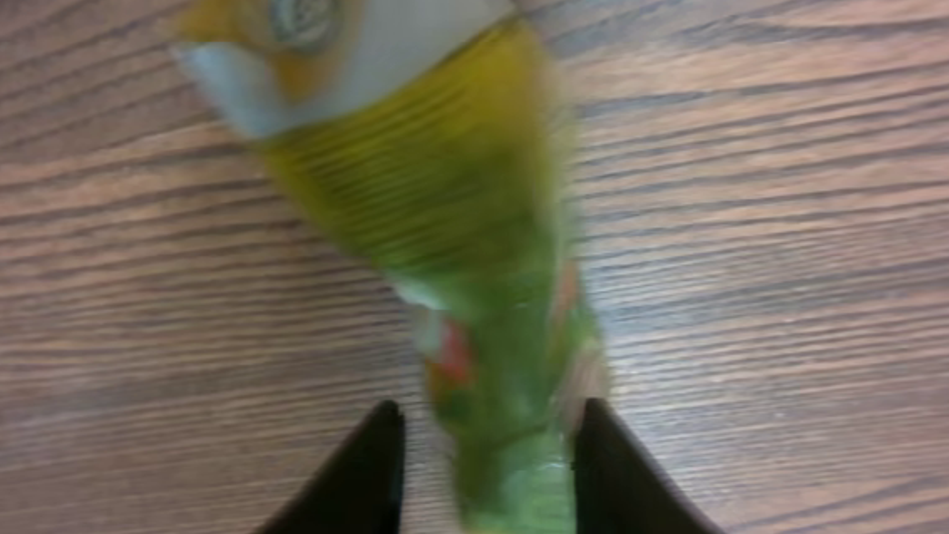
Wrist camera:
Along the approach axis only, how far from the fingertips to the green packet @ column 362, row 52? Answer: 15 millimeters.
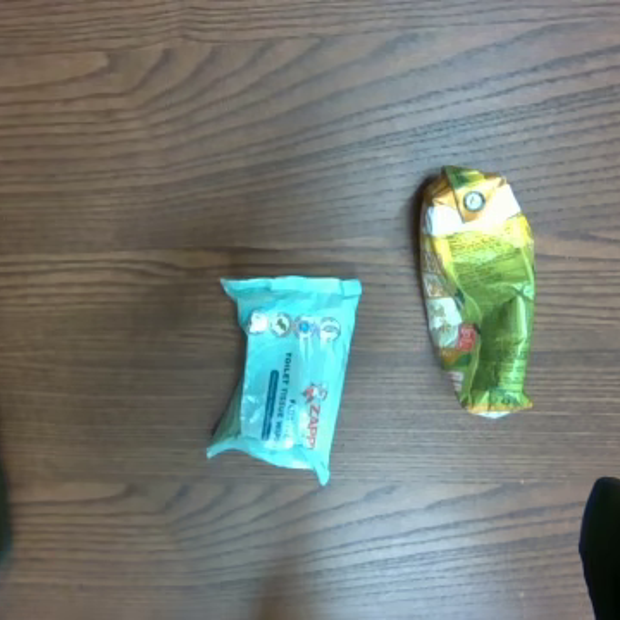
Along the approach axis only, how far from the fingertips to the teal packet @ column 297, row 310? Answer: 236 millimeters.
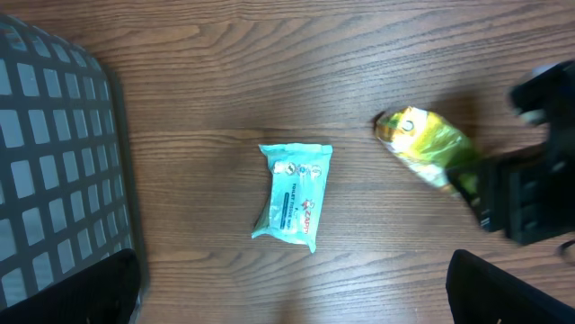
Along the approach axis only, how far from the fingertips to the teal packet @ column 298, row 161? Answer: 235 millimeters.
